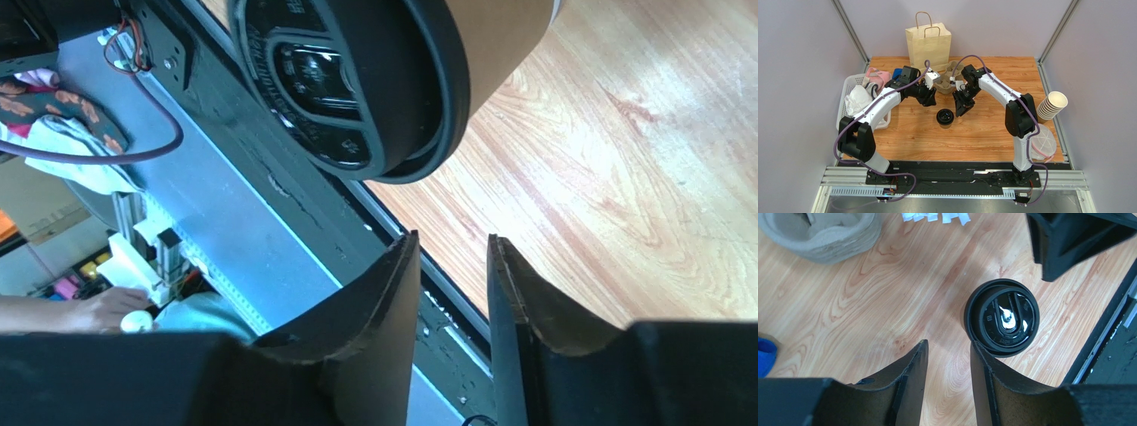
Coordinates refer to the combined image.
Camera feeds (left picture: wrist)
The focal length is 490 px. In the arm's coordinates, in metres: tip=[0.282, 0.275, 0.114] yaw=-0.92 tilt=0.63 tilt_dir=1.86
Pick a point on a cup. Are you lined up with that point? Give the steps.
Cup: at (363, 43)
Going straight down, the gripper lands at: (583, 106)
Error right in the image ≈ -0.020 m
Error up in the image ≈ 0.061 m
Image right, in the arm's axes = (cos(yaw), sin(yaw)) = (cos(-0.92), sin(-0.92)) = (0.606, -0.796)
Image up, in the arm's axes = (-sin(yaw), cos(yaw)) = (0.796, 0.606)
Move = error right * image right + error up * image up = -0.020 * (0.606, -0.796) + 0.061 * (0.796, 0.606) = (0.036, 0.053) m
Goal = tip + move = (0.282, 0.275) + (0.036, 0.053) = (0.318, 0.328) m
Distance to move = sqrt(0.036^2 + 0.053^2) = 0.064 m
Lined up (within 0.02 m)? 0.064 >= 0.02, so no
